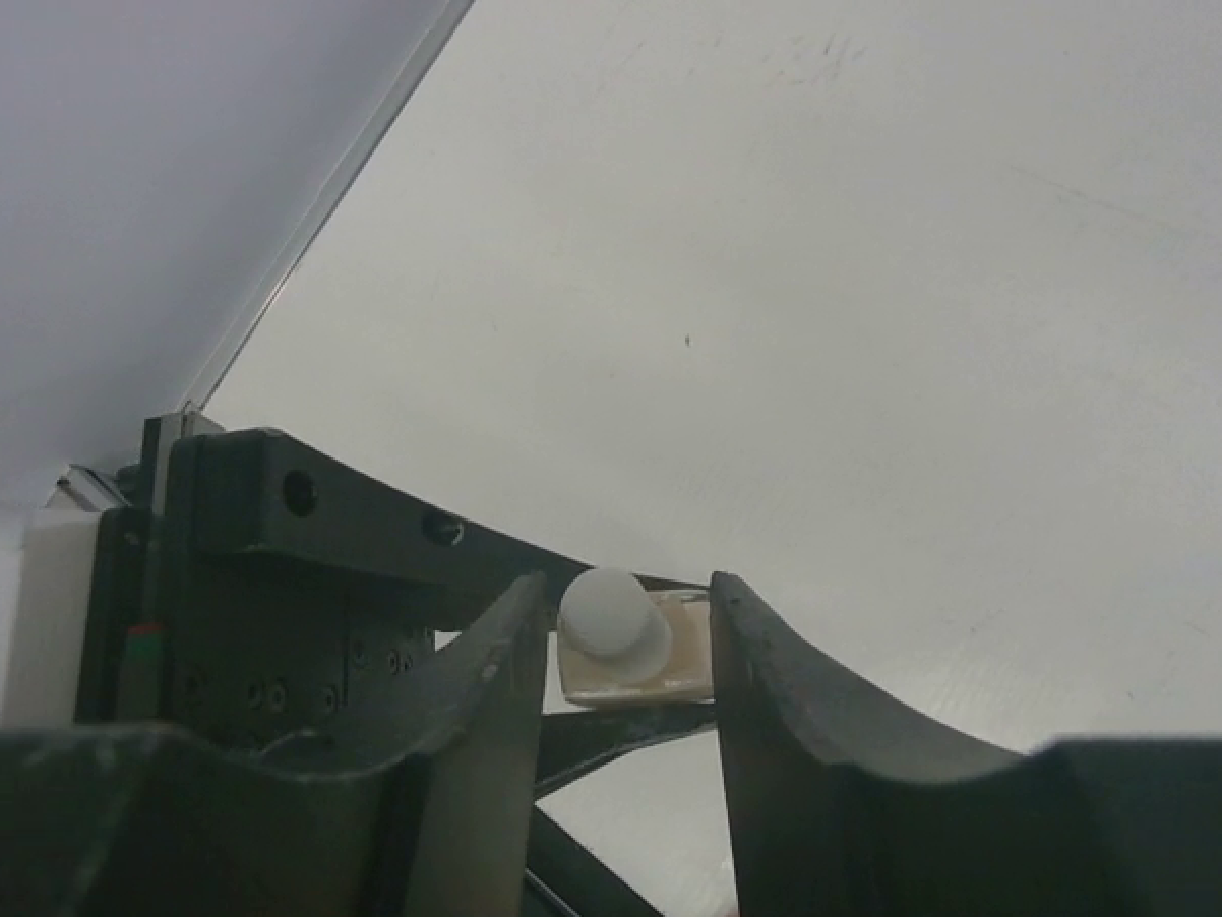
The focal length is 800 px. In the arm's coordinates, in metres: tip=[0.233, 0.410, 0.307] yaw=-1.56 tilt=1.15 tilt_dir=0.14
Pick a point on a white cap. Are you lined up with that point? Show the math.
White cap: at (613, 621)
Where the gripper would land, going straight down: (793, 658)
Offset right in the picture ≈ -0.006 m
Offset up in the picture ≈ -0.004 m
Picture right, in the arm's axes = (cos(yaw), sin(yaw)) = (cos(-1.56), sin(-1.56)) = (0.011, -1.000)
Picture up, in the arm's axes = (-sin(yaw), cos(yaw)) = (1.000, 0.011)
Move = offset right × picture right + offset up × picture up = -0.006 × (0.011, -1.000) + (-0.004) × (1.000, 0.011) = (-0.004, 0.006) m
Goal = tip + move = (0.233, 0.410) + (-0.004, 0.006) = (0.229, 0.416) m
Length of the move = √((-0.004)² + 0.006²) = 0.007 m
Lined up (within 0.02 m)? 0.007 < 0.02, so yes
